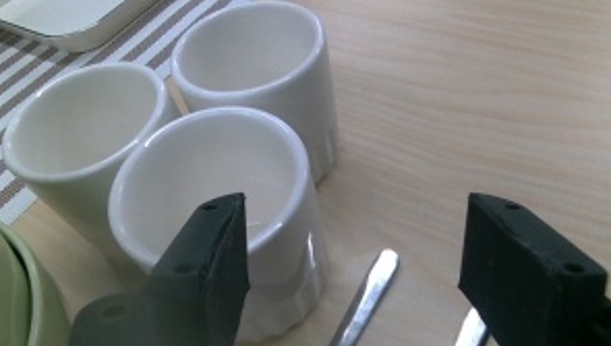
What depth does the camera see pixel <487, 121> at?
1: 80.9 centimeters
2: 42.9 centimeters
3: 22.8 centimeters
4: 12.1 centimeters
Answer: 3: 22.8 centimeters
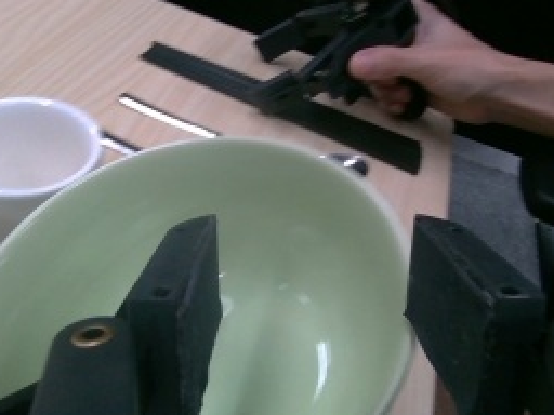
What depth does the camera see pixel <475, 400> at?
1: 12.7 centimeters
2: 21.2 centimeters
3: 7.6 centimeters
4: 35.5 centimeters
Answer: 3: 7.6 centimeters
